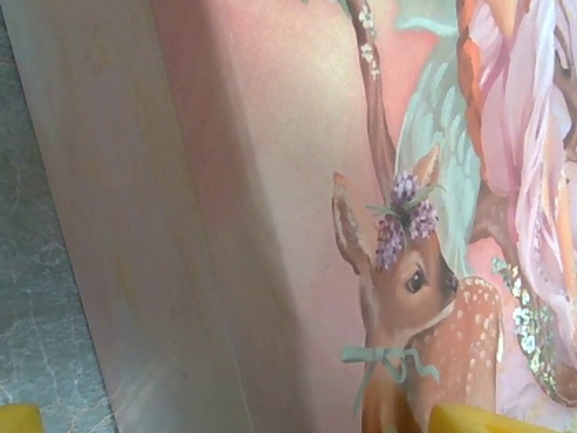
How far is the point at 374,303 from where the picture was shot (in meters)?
0.087

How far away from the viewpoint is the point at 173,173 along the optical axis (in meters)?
0.089

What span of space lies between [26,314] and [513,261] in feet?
0.377

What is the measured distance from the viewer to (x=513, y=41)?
0.391ft

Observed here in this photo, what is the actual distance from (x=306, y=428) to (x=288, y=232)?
3.0 centimetres

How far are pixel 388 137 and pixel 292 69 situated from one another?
0.071 feet

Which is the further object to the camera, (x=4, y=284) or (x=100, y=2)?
(x=4, y=284)

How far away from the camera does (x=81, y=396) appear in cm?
13.9

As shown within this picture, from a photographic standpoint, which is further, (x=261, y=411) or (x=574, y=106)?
(x=574, y=106)

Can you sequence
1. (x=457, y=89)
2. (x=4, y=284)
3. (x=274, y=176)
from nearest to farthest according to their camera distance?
(x=274, y=176) < (x=457, y=89) < (x=4, y=284)

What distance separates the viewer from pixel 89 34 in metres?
0.097

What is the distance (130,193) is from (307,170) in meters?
0.041

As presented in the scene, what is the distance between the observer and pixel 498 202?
115 millimetres

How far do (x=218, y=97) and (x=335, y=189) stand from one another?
22mm

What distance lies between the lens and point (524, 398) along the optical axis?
122 mm

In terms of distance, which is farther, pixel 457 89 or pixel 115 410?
pixel 115 410

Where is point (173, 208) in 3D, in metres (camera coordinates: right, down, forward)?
(-0.020, -0.001, 0.092)

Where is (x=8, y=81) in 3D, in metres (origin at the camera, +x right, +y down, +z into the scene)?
(-0.069, -0.034, 0.127)

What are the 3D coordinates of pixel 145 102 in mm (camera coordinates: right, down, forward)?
(-24, -19, 89)

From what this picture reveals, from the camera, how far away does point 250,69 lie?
0.073 m

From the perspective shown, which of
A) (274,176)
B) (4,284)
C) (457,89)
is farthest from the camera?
(4,284)

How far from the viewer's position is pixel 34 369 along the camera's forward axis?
0.131 m

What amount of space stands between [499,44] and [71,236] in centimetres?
10.6
